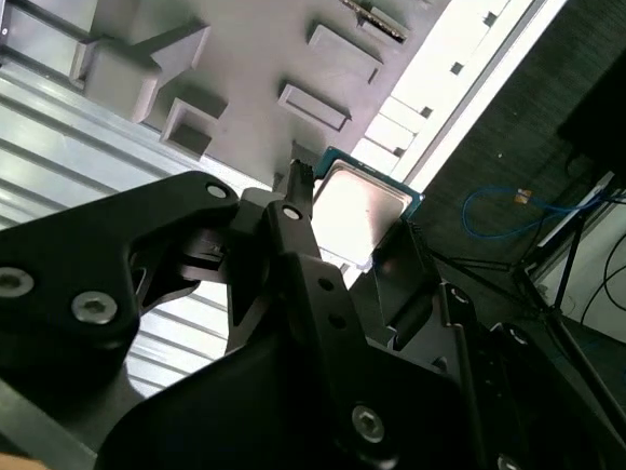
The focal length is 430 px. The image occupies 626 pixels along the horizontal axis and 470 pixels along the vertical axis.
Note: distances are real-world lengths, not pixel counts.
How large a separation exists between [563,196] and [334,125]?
4.165ft

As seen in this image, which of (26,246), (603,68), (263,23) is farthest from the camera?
(603,68)

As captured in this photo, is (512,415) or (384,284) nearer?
(512,415)

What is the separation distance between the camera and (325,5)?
12.04 inches

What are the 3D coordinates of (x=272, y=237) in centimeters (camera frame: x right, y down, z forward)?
(-0.9, 0.1, 10.0)

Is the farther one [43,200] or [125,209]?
[43,200]

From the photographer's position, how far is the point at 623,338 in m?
1.478

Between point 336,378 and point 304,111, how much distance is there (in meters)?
0.295

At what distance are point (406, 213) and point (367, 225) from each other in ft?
0.046

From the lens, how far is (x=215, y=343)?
0.495 meters

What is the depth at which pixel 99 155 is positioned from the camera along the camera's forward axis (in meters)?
0.375

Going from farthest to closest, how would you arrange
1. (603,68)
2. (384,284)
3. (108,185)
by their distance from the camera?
1. (603,68)
2. (108,185)
3. (384,284)

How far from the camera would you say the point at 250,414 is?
2.53 inches

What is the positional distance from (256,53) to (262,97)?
3.3 centimetres

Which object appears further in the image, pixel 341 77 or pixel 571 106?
pixel 571 106

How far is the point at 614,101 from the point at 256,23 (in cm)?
120.8

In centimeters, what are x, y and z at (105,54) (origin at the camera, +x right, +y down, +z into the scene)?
(-9.4, -8.2, 19.4)

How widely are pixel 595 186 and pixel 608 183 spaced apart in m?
0.032

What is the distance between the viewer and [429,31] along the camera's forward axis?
31.3 centimetres

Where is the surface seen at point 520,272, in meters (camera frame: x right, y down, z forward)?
(0.656, 0.119, 1.328)

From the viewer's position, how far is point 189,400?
0.204 ft

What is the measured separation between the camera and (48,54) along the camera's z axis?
1.090ft

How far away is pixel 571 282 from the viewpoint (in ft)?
4.401
